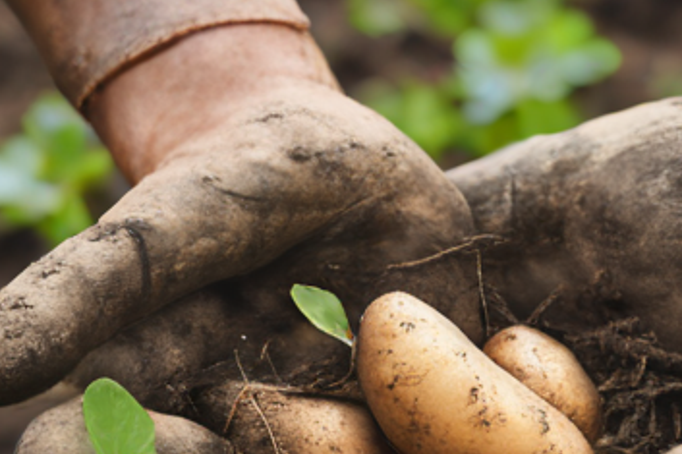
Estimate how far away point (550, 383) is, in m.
0.758
